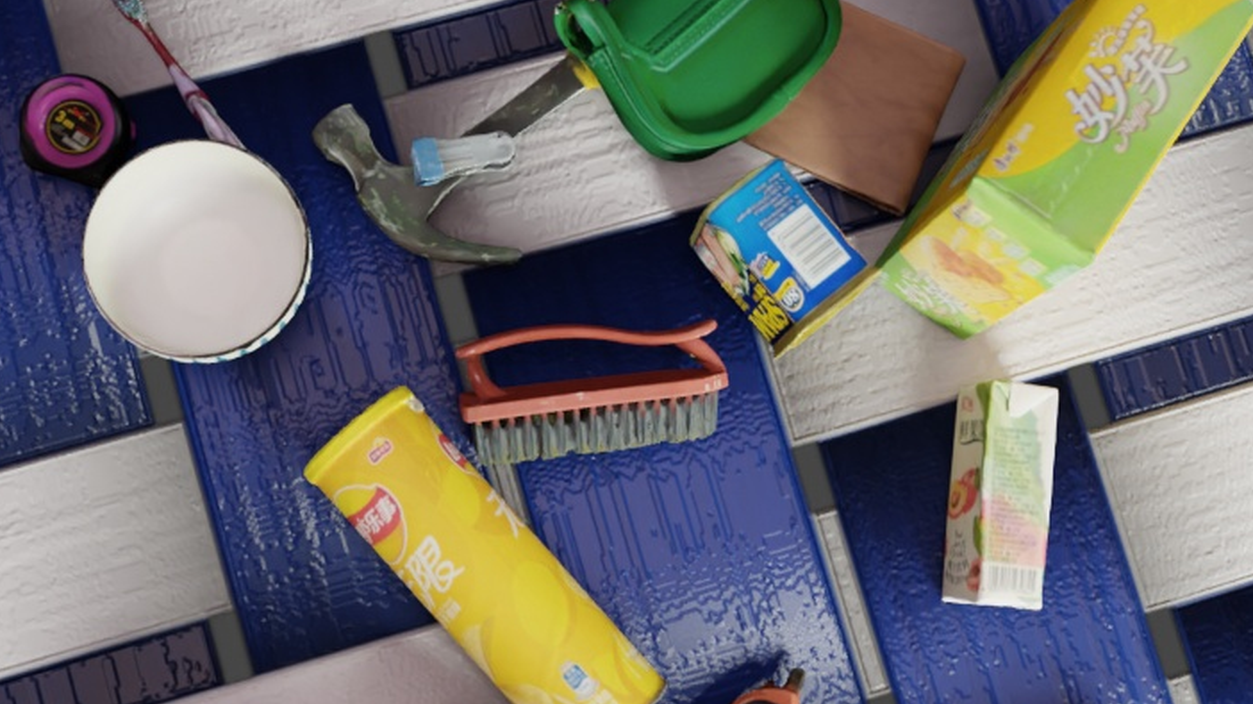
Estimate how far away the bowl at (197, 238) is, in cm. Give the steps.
Edges: (81, 253), (313, 253)
Physical size across the view ≈ 12.3 cm
Size in the image = 313 − 81 = 232 px
Focal length ≈ 1640 px
Depth = focal length × physical size ÷ size in the image = 1640 × 12.3 ÷ 232 = 86.9 cm
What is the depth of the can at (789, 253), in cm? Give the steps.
Edges: (718, 198), (815, 318)
Physical size across the view ≈ 8.3 cm
Size in the image = √((815 − 718)² + (318 − 198)²) = 154 px
Depth = focal length × physical size ÷ size in the image = 1640 × 8.3 ÷ 154 = 88.4 cm
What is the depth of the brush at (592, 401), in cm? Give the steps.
Edges: (459, 410), (727, 371)
Physical size across the view ≈ 14.6 cm
Size in the image = √((727 − 459)² + (410 − 371)²) = 271 px
Depth = focal length × physical size ÷ size in the image = 1640 × 14.6 ÷ 271 = 88.4 cm
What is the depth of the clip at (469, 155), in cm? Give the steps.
Edges: (411, 162), (515, 153)
Physical size across the view ≈ 5.6 cm
Size in the image = √((515 − 411)² + (162 − 153)²) = 104 px
Depth = focal length × physical size ÷ size in the image = 1640 × 5.6 ÷ 104 = 88.3 cm
